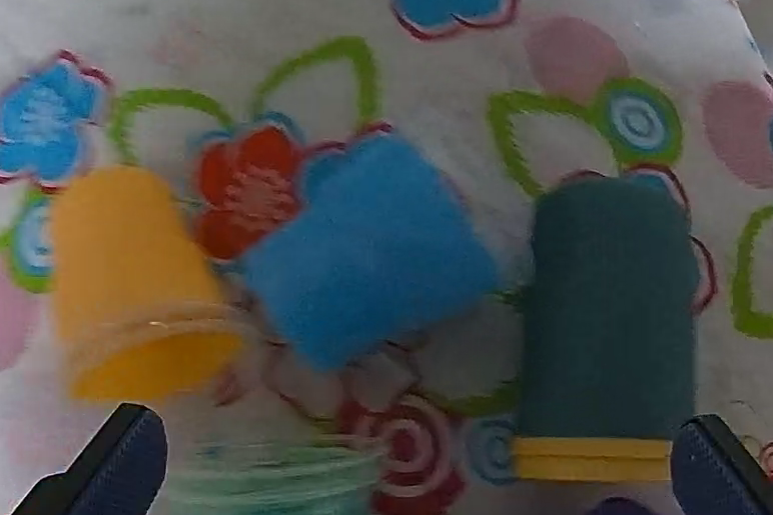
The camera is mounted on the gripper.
Query: In image pixel coordinates, with x growing rightward, does the orange cup at (144, 324) have a larger x value than the blue cup at (383, 256)?
Result: No
Query: From the camera's view, which of right or left makes the statement 'the blue cup at (383, 256) lies to the ___ of the orange cup at (144, 324)' true?
Result: Right
